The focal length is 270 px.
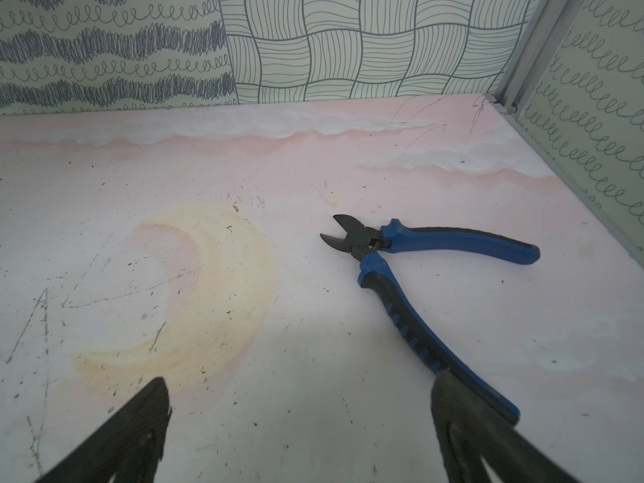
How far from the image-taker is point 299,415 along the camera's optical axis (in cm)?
15.1

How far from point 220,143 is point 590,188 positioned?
1.384 ft

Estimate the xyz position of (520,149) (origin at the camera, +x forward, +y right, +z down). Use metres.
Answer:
(0.308, 0.209, -0.092)

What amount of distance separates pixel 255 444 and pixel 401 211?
19.5 centimetres

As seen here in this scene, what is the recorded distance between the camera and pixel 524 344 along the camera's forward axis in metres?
0.18

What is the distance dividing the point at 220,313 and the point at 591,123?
1.402ft

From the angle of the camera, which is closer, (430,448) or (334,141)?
(430,448)

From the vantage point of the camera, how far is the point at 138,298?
0.610 ft

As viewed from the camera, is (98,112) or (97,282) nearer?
(97,282)

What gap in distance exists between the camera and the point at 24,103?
0.36 metres

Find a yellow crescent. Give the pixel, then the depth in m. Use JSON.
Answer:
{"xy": [228, 293], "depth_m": 0.192}

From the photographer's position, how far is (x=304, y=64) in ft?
1.20

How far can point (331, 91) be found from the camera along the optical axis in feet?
1.30

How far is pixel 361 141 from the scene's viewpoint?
0.31m

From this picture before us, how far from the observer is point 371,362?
0.17 metres

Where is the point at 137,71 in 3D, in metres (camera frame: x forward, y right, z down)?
(0.346, -0.257, -0.220)

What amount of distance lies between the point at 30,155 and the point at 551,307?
521 millimetres

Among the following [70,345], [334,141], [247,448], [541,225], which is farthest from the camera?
[334,141]
